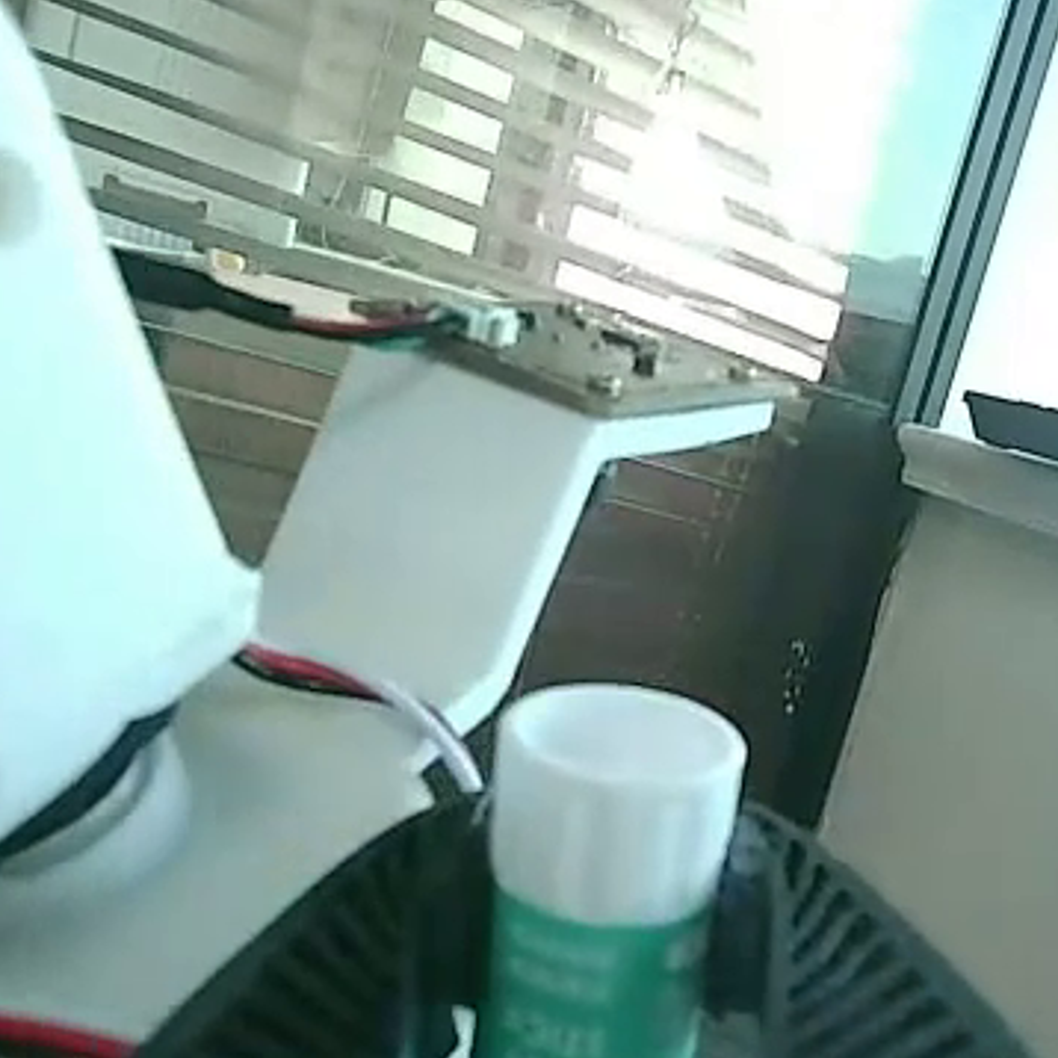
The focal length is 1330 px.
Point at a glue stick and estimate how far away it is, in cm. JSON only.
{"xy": [592, 1009], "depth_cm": 11.2}
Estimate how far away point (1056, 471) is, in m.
0.594
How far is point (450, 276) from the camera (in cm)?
61.8
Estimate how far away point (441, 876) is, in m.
0.112
